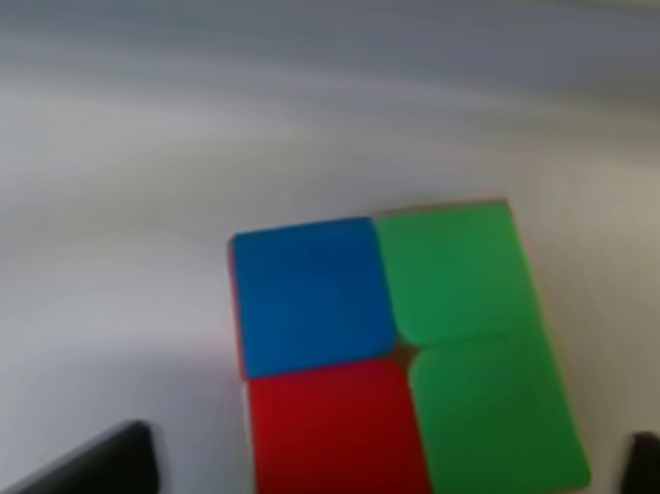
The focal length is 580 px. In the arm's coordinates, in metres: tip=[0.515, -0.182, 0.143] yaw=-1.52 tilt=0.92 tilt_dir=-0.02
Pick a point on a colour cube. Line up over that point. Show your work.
Colour cube: pixel (411, 414)
Going straight down, the gripper lands at: (391, 436)
Error right in the picture ~ 0.002 m
Error up in the picture ~ 0.002 m
Picture right, in the arm's axes = (cos(yaw), sin(yaw)) = (cos(-1.52), sin(-1.52)) = (0.051, -0.999)
Picture up, in the arm's axes = (-sin(yaw), cos(yaw)) = (0.999, 0.051)
Move = error right * picture right + error up * picture up = 0.002 * (0.051, -0.999) + 0.002 * (0.999, 0.051) = (0.002, -0.002) m
New position = tip + move = (0.515, -0.182) + (0.002, -0.002) = (0.517, -0.184) m
Distance to move = sqrt(0.002**2 + (-0.002)**2) = 0.003 m
Lined up already (within 0.02 m)? 0.003 < 0.02, so yes
